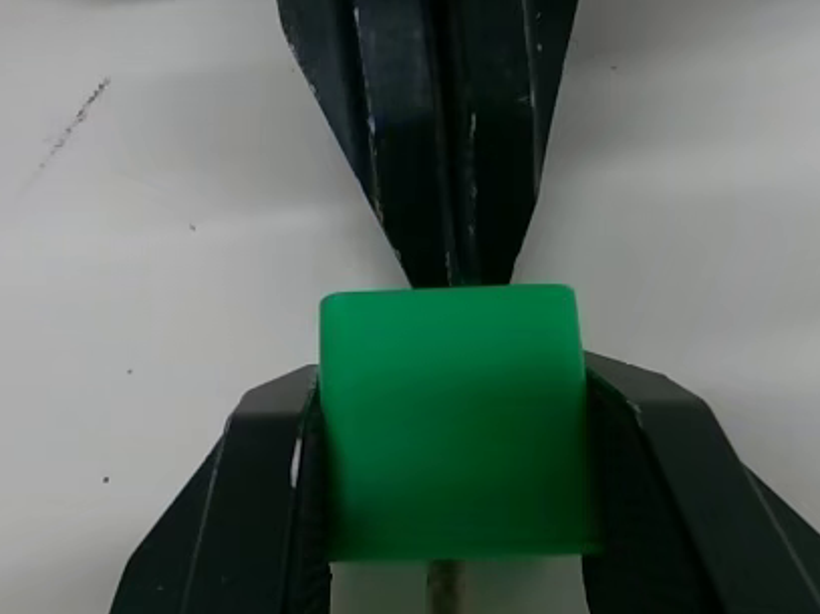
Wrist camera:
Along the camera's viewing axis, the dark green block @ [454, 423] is 8.0 cm out.
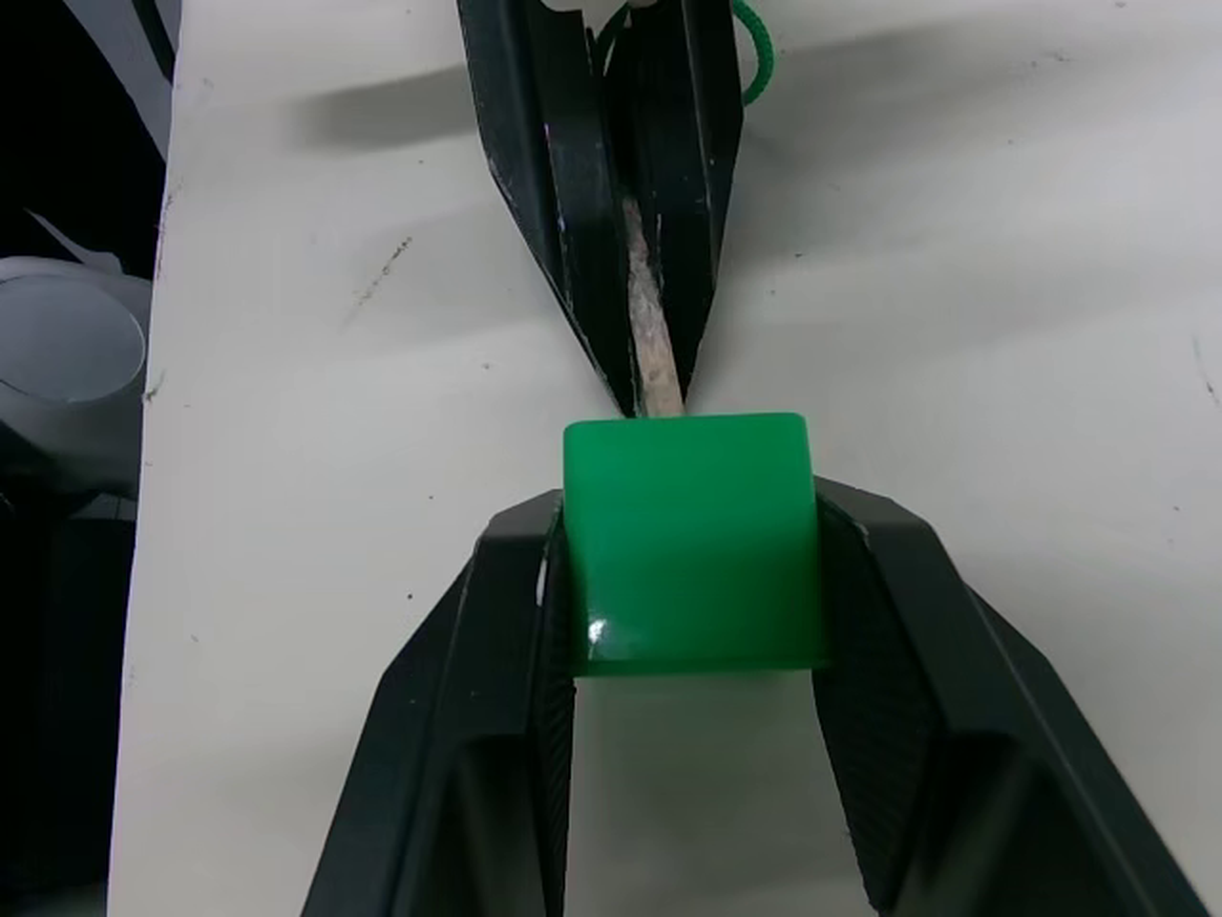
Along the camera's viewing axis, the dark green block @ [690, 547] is 8.1 cm out.
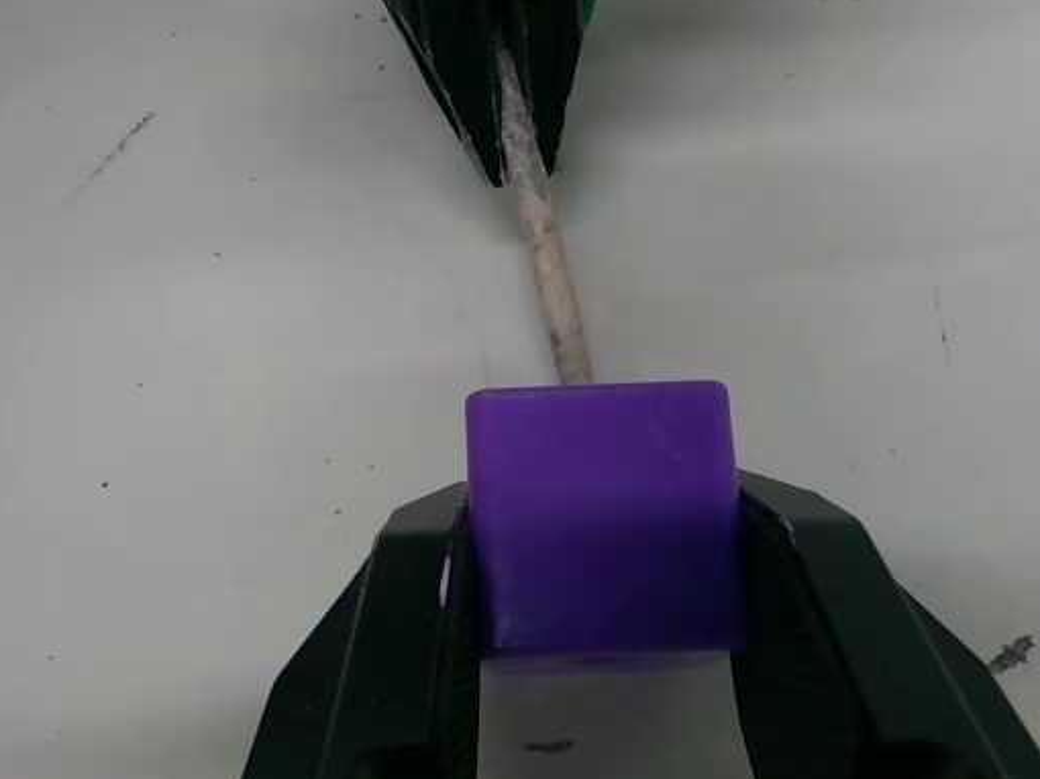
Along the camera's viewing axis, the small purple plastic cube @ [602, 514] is 7.9 cm out.
